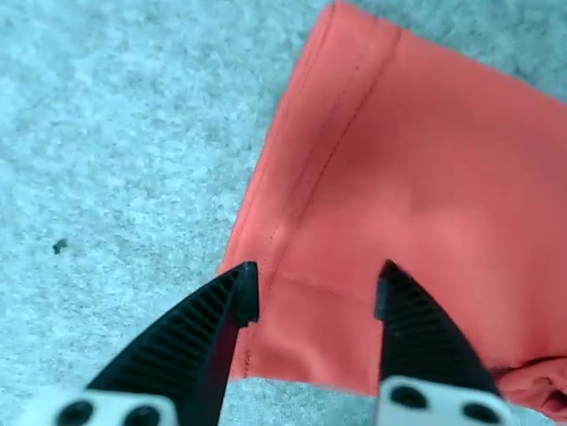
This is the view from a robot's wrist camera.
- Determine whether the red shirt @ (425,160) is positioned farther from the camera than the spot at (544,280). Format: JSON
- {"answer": false}
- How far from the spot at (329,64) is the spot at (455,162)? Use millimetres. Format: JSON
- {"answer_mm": 54}
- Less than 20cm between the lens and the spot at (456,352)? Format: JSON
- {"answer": true}
